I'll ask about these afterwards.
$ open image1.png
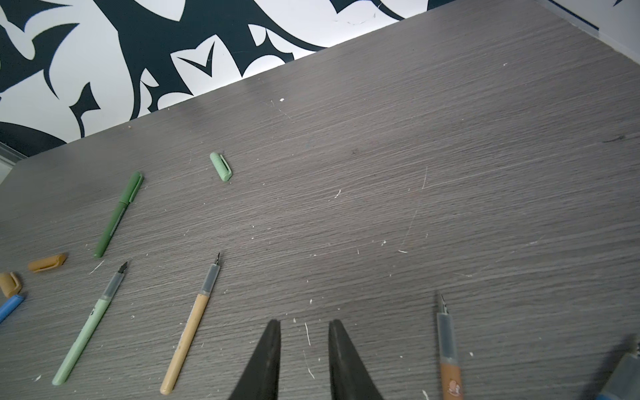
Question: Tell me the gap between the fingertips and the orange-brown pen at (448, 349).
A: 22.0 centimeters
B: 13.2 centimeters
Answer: B

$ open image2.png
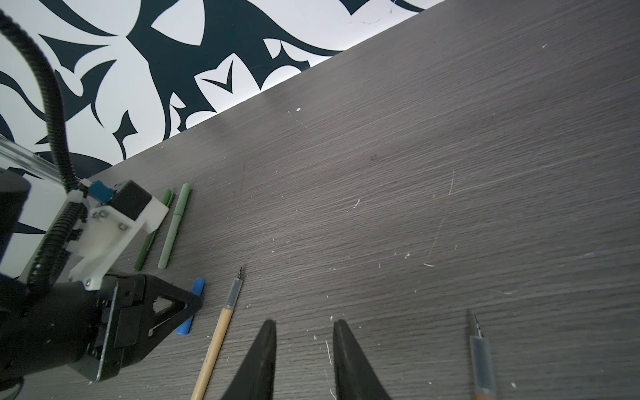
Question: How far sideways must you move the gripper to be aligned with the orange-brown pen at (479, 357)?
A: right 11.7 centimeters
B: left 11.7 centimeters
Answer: A

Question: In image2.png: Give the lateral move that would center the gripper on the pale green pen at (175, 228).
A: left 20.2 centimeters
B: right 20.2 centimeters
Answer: A

